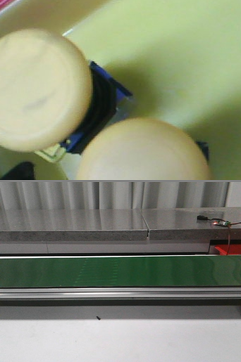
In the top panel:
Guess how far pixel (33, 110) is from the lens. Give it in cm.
The depth is 10.5 cm.

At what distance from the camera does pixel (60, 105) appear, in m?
Somewhere near 0.105 m.

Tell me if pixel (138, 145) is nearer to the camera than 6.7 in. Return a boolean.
True

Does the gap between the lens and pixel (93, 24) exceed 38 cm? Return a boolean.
False

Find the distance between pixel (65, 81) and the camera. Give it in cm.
Close to 10.6 cm.

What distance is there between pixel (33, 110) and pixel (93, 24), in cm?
My estimate is 9.6 cm.

